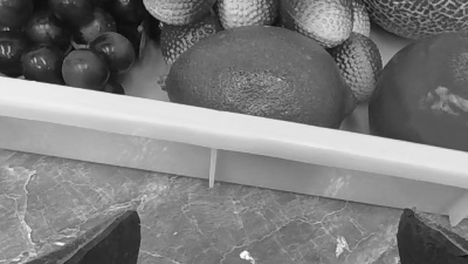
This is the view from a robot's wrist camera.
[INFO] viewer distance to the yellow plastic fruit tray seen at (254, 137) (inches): 7
